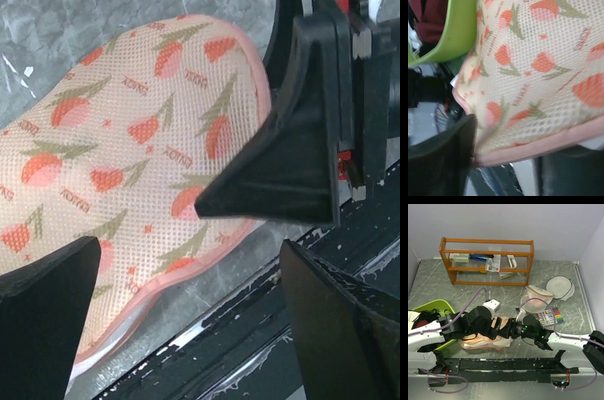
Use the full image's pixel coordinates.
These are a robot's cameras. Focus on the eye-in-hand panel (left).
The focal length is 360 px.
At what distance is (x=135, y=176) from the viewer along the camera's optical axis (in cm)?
23.5

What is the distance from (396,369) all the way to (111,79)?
244 mm

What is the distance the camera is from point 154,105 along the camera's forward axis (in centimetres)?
24.0

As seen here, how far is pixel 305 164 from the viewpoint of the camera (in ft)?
0.580

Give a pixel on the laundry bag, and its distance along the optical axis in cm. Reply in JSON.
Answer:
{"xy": [101, 158], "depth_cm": 24.0}

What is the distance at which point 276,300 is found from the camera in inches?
13.29

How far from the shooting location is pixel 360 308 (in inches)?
3.03

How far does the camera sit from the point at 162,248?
23.0cm

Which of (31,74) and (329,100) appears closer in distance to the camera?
(329,100)

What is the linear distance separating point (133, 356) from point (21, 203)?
16.9cm

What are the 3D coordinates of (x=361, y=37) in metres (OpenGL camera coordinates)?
(0.058, 0.059, -0.129)

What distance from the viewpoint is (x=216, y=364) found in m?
0.332

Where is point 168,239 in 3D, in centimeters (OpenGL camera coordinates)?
(-2.0, -2.5, -23.0)

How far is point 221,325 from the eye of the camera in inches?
13.04

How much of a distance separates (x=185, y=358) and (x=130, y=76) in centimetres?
24.6

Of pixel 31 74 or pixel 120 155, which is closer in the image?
pixel 120 155

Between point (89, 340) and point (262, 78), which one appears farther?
point (89, 340)

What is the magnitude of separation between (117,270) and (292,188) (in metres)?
0.123
